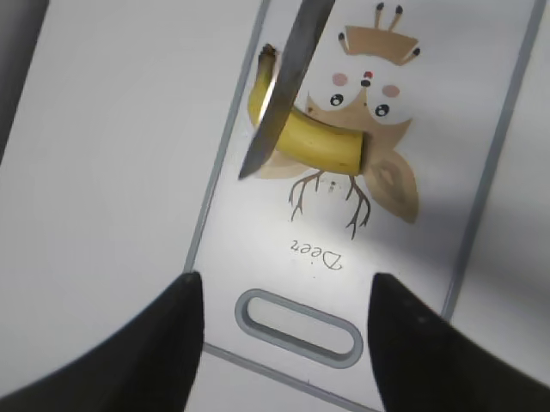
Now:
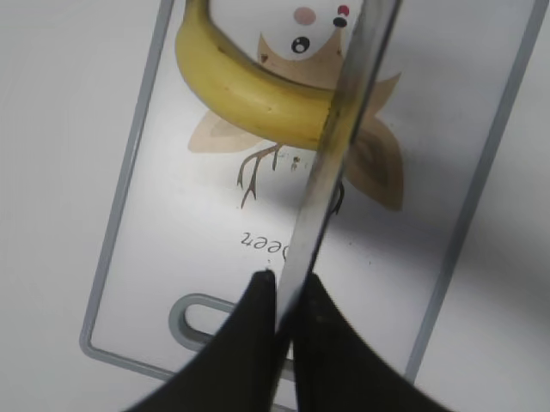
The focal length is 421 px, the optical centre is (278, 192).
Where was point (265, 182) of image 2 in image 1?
[310, 201]
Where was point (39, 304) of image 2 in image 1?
[140, 293]
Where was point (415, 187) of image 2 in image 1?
[428, 205]
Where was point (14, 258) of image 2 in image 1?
[126, 257]
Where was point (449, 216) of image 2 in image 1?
[458, 229]
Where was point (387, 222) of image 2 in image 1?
[406, 233]
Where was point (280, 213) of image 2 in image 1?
[321, 225]
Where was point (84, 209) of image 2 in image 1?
[178, 221]
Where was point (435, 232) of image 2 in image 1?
[447, 242]
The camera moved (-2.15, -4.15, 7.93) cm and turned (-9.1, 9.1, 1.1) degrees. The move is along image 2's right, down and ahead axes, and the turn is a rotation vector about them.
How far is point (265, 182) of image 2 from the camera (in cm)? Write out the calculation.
Match in image 1: (310, 201)
Lens distortion: small
Without the rotation = (310, 201) rotated by (9.1, -9.1, -1.1) degrees = (242, 134)
Disparity in y = 134 - 182 = -48 px
Pixels from centre = 134 - 192 = -58 px
Depth = (focal length × move down - pixels from centre × move ahead) / disparity = (421 × (-4.15) - (-58) × 7.93) / (-48) = (-1747.15 - (-459.94)) / (-48) = -1287.21 / (-48) = 26.8 cm
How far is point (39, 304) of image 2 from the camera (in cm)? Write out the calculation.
Match in image 1: (140, 293)
Lens distortion: small
Without the rotation = (140, 293) rotated by (9.1, -9.1, -1.1) degrees = (67, 232)
Disparity in y = 232 - 304 = -72 px
Pixels from centre = 232 - 192 = 40 px
Depth = (focal length × move down - pixels from centre × move ahead) / disparity = (421 × (-4.15) - 40 × 7.93) / (-72) = (-1747.15 - 317.2) / (-72) = -2064.35 / (-72) = 28.7 cm
